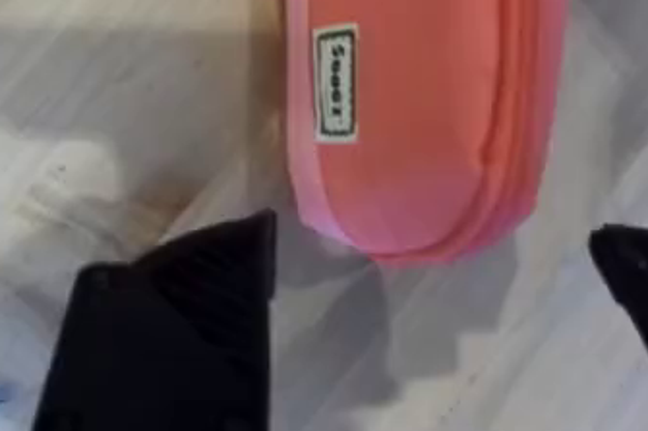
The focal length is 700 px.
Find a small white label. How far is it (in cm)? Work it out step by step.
Pixel: (335, 39)
Edge pixels: (335, 26), (335, 142)
Apparent span = 142 - 26 = 116 px
Real span ≈ 3.8 cm
Depth = focal length × real span / apparent span = 700 × 3.8 / 116 = 22.9 cm
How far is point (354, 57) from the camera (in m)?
0.222
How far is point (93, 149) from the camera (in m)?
0.247
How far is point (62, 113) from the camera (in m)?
0.244
